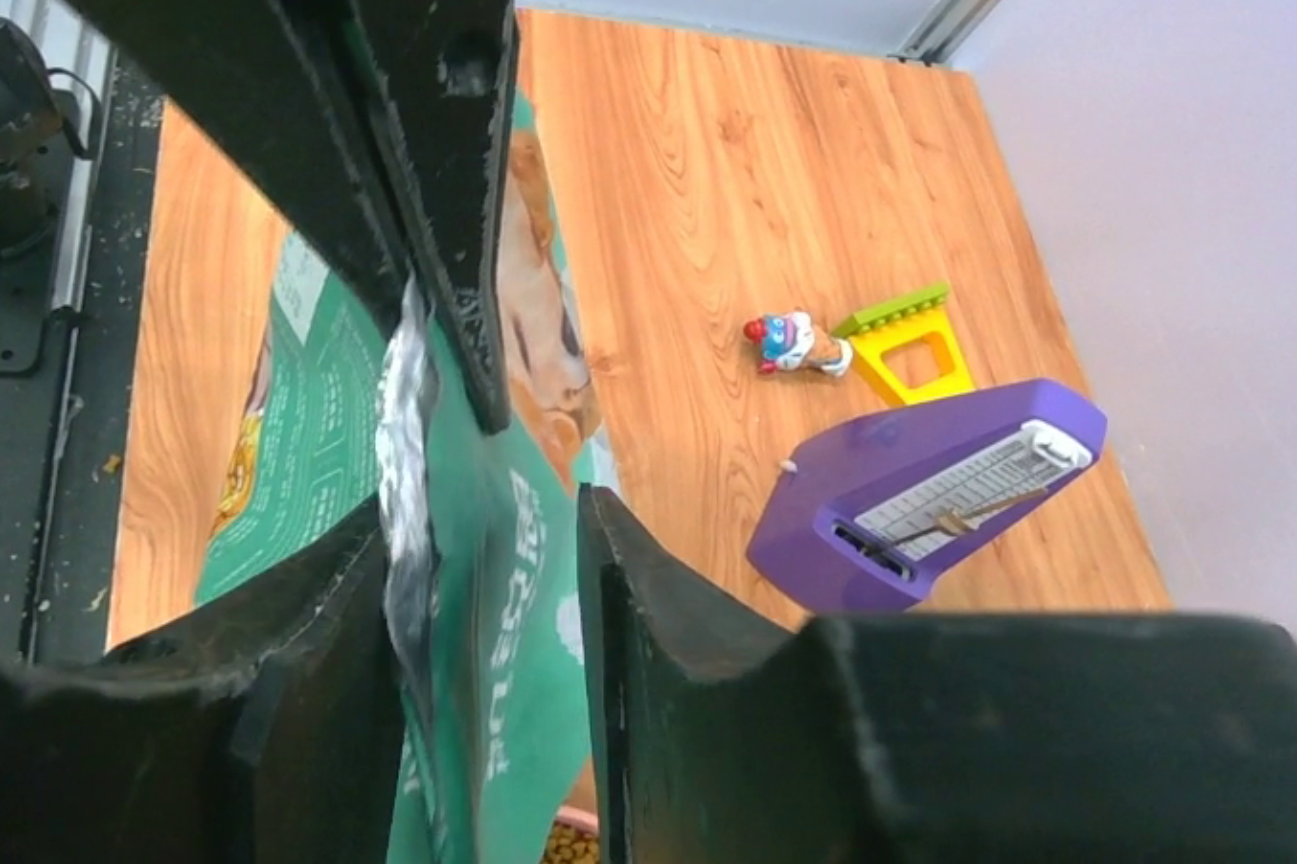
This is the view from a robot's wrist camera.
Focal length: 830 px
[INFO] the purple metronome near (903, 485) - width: 9 centimetres.
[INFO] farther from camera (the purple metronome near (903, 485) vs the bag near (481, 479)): The purple metronome.
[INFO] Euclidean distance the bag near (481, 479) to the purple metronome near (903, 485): 35 centimetres.
